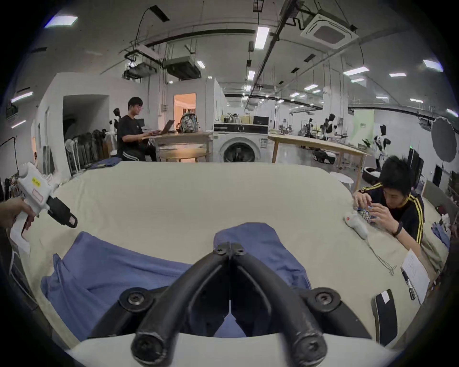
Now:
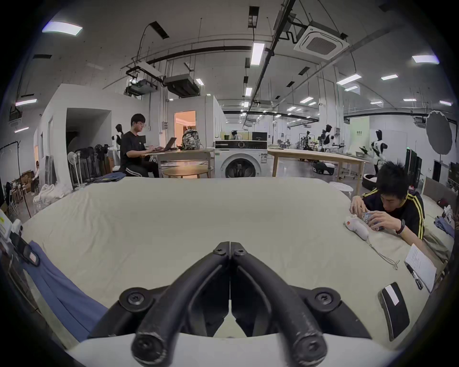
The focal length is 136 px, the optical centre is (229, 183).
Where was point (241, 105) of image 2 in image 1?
[243, 89]
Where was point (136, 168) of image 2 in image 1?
[133, 152]
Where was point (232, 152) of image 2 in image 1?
[231, 135]
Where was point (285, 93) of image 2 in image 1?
[289, 79]
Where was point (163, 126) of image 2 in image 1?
[162, 109]
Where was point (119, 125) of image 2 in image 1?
[117, 109]
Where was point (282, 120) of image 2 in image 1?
[285, 105]
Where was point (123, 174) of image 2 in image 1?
[119, 159]
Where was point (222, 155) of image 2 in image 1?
[221, 139]
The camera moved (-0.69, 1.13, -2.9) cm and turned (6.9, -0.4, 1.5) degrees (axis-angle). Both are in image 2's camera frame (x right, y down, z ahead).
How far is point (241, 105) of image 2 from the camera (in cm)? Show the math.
Same point in image 1: (243, 89)
Lens distortion: too large to triangulate
Depth: about 767.1 cm
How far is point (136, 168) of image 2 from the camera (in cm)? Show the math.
Same point in image 1: (133, 152)
Lens distortion: too large to triangulate
Depth: about 146.1 cm
